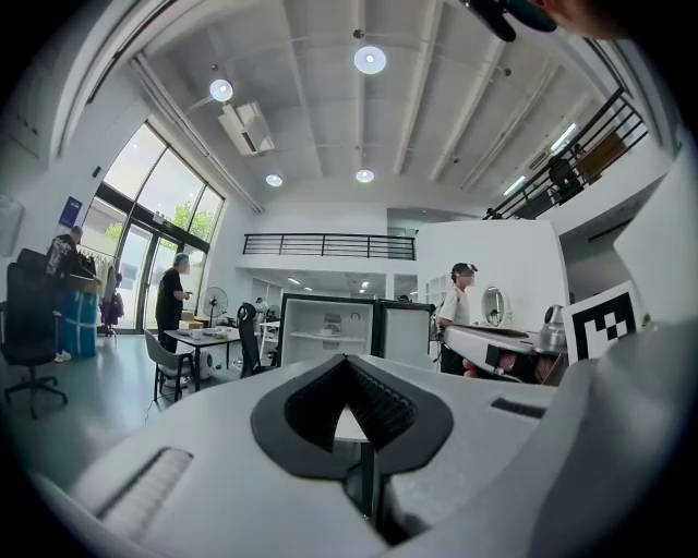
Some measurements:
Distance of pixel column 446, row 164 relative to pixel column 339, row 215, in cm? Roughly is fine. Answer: 387 cm.
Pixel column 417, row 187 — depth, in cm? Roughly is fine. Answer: 502 cm.
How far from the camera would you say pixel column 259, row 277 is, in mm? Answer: 5629 mm.
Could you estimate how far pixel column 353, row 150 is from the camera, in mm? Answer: 4086 mm.
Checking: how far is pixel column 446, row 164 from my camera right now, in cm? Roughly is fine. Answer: 416 cm.
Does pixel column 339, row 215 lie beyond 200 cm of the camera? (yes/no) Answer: Yes.
